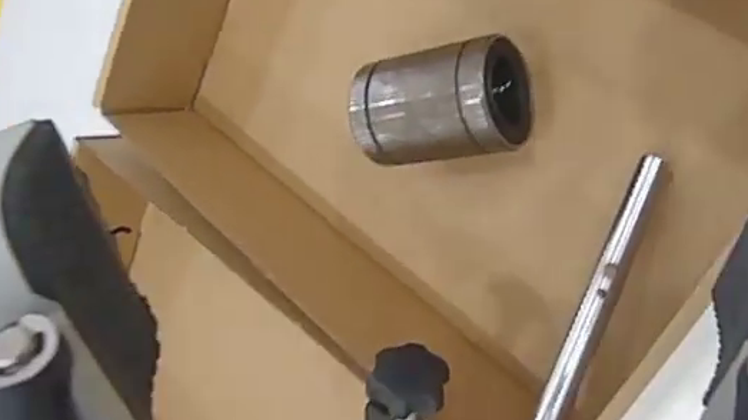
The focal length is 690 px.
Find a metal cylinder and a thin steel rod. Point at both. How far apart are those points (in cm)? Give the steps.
Metal cylinder: pixel (439, 97), depth ≈ 28.4 cm
Thin steel rod: pixel (581, 326), depth ≈ 27.7 cm
Difference in the image plane ≈ 10.9 cm
Depth difference = 28.4 - 27.7 = 0.7 cm
Straight-line distance = √(difference in the image plane² + depth difference²) = √(10.9² + 0.7²) = 10.9 cm
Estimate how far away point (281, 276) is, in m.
0.33
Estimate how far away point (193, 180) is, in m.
0.37
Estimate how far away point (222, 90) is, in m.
0.42
